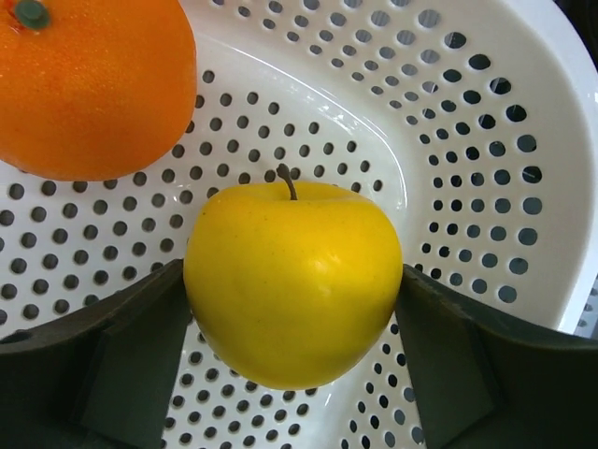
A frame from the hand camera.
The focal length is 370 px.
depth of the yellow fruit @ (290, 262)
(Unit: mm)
Relative to the camera, the yellow fruit @ (290, 262) sits at a depth of 98 mm.
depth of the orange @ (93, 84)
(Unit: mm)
Relative to the camera, the orange @ (93, 84) sits at a depth of 94 mm.
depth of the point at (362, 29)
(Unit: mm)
Relative to the camera, the point at (362, 29) sits at a depth of 133 mm.
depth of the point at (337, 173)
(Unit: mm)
Relative to the camera, the point at (337, 173) sits at a depth of 182 mm.
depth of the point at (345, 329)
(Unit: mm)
Relative to the camera, the point at (345, 329) sits at a depth of 104 mm.
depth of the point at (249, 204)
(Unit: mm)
Relative to the camera, the point at (249, 204) sits at a depth of 108 mm.
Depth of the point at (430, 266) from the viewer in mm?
The z-distance from the camera to the point at (430, 266) is 185 mm.
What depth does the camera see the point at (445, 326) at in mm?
Along the camera's viewing axis, the point at (445, 326) is 98 mm out.
